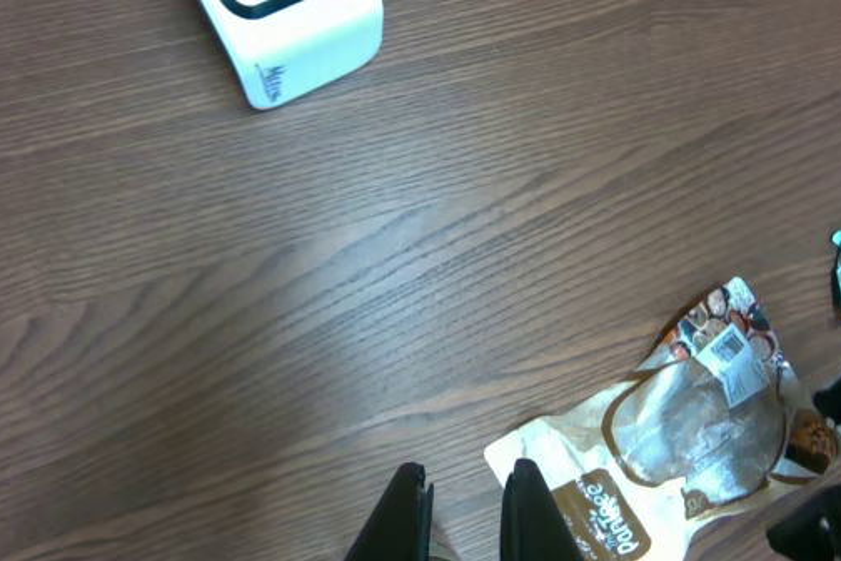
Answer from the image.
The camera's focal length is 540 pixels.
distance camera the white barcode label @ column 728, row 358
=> 14.9 inches or so.
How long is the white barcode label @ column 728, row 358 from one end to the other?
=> I'd guess 1.9 inches.
